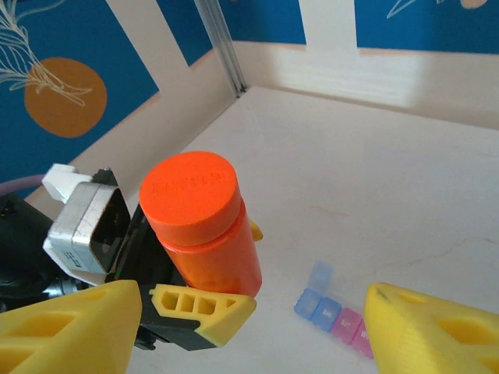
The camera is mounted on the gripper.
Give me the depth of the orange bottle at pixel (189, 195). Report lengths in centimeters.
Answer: 15.1cm
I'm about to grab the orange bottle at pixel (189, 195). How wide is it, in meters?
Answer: 0.048m
